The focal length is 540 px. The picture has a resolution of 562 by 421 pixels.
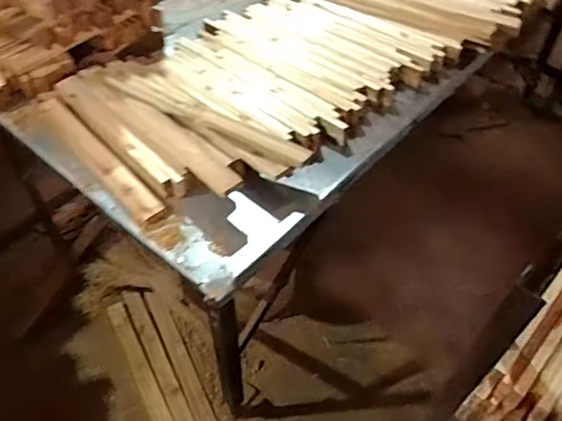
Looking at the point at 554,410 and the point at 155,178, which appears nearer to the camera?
the point at 554,410

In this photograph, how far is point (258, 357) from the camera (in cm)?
153.3

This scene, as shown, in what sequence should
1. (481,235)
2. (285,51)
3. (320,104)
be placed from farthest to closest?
(481,235), (285,51), (320,104)

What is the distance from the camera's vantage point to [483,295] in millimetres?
1684

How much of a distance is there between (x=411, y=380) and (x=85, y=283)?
1016 millimetres

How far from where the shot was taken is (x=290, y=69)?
4.390 feet

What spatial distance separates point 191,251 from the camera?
101.6 centimetres

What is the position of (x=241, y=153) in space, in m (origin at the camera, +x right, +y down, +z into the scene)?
(-0.084, -0.121, 1.114)

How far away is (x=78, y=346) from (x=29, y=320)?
152 millimetres

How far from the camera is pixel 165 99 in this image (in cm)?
120.3

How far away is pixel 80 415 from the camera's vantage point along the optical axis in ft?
4.543

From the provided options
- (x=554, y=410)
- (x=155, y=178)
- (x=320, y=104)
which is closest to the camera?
(x=554, y=410)

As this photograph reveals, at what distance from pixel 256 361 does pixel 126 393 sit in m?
0.365

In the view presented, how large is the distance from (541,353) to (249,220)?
56.2 centimetres

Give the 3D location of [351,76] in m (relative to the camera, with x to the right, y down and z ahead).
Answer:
(0.170, -0.331, 1.326)

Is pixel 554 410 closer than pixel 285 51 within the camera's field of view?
Yes

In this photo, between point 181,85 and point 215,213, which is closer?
point 215,213

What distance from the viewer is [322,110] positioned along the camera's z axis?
1.238 m

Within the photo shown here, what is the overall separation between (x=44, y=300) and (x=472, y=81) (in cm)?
191.3

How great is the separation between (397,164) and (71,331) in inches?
42.99

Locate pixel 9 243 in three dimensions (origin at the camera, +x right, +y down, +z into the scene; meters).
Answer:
(-0.853, 0.103, 1.623)

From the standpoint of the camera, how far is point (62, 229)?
179.1 cm

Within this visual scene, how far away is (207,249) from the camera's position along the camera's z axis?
102.2cm
